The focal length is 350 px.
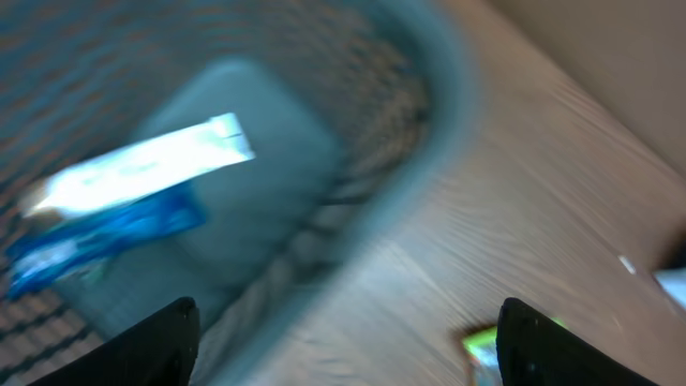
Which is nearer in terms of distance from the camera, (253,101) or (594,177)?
(253,101)

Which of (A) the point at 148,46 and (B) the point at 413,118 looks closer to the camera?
(B) the point at 413,118

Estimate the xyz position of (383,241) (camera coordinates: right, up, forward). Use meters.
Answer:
(0.052, -0.065, 0.475)

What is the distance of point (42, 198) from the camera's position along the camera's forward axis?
35.0cm

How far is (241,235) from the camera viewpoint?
1.394 ft

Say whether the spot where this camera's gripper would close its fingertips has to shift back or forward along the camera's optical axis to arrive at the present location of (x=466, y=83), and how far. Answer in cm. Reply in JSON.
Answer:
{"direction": "forward", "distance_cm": 11.5}

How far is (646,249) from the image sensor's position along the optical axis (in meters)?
0.521

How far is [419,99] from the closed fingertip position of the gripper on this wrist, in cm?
18.3

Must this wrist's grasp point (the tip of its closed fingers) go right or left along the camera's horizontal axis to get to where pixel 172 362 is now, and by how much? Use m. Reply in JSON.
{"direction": "left", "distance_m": 0.040}

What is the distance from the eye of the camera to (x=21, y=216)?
34.5 cm

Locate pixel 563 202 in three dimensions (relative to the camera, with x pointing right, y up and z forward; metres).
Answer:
(0.324, -0.012, 0.513)

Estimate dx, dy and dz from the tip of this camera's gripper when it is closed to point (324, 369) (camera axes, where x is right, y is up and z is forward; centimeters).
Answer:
(-2.6, -19.4, 35.5)

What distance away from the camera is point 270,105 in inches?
17.50

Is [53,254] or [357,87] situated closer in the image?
[357,87]

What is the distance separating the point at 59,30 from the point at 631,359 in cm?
76.4

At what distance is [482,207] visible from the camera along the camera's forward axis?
1.631ft

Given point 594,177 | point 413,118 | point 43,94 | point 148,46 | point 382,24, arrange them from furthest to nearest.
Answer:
point 594,177
point 148,46
point 43,94
point 413,118
point 382,24

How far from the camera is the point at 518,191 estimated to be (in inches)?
19.94

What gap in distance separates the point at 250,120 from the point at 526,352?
41.8cm

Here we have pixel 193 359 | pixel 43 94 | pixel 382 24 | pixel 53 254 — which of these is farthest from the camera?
pixel 53 254

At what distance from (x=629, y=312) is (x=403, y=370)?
349 millimetres

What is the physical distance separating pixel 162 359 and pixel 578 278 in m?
0.578

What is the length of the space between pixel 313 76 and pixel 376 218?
0.690ft

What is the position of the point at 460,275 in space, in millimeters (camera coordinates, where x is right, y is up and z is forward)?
(160, -112, 482)

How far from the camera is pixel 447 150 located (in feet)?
0.666

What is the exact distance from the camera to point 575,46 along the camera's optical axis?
0.505 meters

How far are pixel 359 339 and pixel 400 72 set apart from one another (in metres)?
0.349
